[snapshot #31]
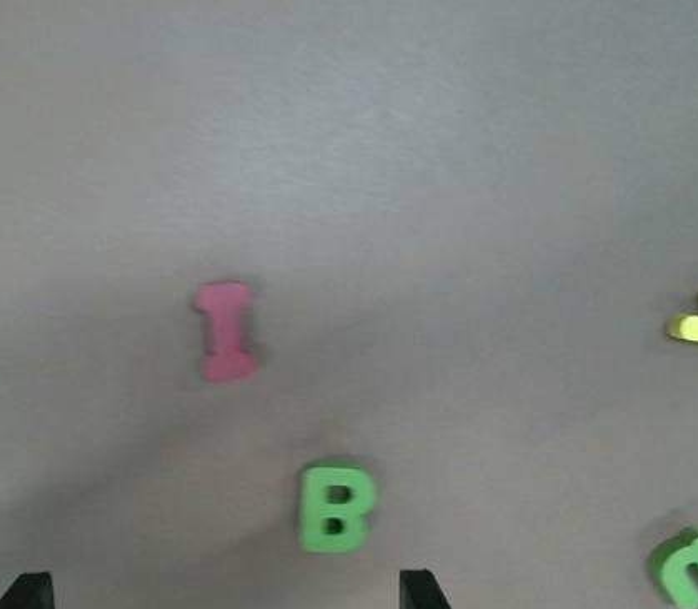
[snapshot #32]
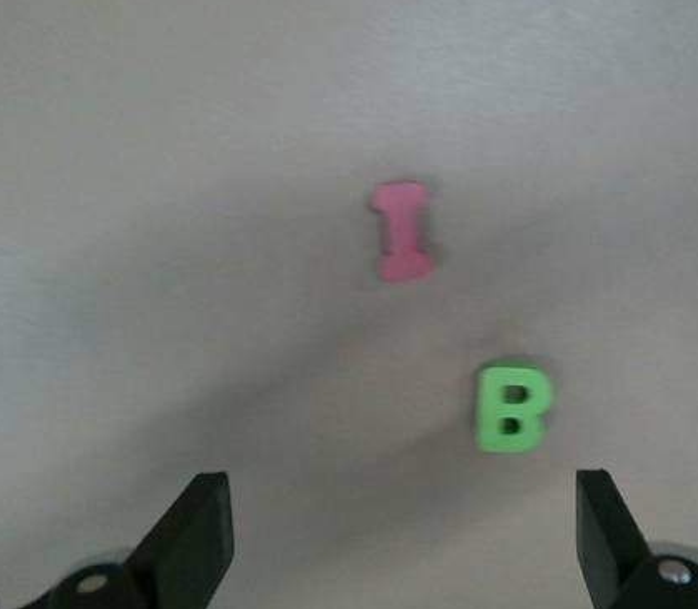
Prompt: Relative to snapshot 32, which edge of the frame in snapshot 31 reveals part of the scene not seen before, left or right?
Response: right

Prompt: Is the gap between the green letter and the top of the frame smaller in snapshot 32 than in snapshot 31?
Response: yes

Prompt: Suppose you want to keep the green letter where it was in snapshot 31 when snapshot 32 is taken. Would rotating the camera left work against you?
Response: yes

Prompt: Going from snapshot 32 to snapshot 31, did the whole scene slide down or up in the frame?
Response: down

